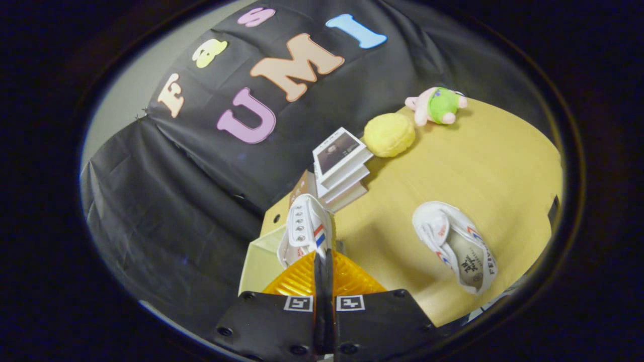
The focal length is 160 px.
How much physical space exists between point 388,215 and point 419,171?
0.523 feet

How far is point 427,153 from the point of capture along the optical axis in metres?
0.396

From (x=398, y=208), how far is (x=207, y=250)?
89.8 centimetres

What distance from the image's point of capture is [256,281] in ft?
1.048

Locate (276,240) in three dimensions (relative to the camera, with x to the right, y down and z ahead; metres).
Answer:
(-0.125, 0.150, 0.380)

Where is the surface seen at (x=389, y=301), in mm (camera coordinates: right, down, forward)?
(32, 65, 58)

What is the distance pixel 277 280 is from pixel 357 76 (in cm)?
89.0

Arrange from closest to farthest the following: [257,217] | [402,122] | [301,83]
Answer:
[402,122] < [301,83] < [257,217]

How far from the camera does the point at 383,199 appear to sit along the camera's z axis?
0.414 meters

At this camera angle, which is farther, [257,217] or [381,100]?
[257,217]

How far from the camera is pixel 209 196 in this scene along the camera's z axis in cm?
81.1

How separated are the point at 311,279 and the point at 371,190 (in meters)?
0.403

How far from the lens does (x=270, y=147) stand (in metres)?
0.877

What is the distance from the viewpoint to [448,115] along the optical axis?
32.5 cm

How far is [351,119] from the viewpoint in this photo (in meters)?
0.783

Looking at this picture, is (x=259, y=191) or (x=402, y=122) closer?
(x=402, y=122)

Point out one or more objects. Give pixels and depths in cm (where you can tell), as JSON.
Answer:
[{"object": "open storage box", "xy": [257, 263], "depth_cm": 36.2}, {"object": "yellow ball-shaped plush", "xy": [389, 134], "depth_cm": 42.3}, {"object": "white shoe", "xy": [306, 229], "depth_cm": 15.5}, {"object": "yellow table", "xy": [483, 166]}]

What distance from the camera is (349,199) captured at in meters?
0.486
